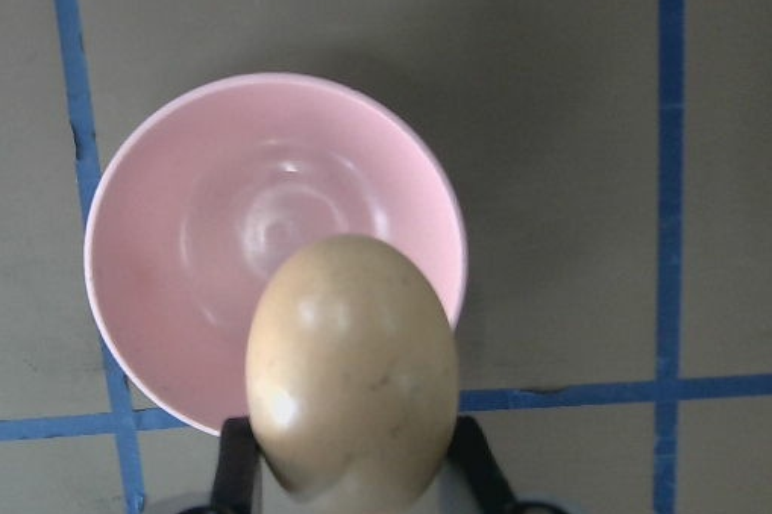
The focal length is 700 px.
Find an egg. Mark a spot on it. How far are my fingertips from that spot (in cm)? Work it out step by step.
Where the fingertips would meet: at (348, 460), depth ≈ 16.0 cm
Egg: at (352, 358), depth ≈ 13.9 cm
Ahead = object depth − fingertip depth = 13.9 − 16.0 = -2.1 cm
Right of the fingertips ≈ -0.1 cm
Down from the fingertips ≈ -2.8 cm
Distance = √(ahead² + right² + down²) = √((-2.1)² + (-0.1)² + (-2.8)²) = 3.5 cm
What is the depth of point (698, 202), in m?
0.286
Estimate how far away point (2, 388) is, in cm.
32.3
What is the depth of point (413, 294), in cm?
14.9
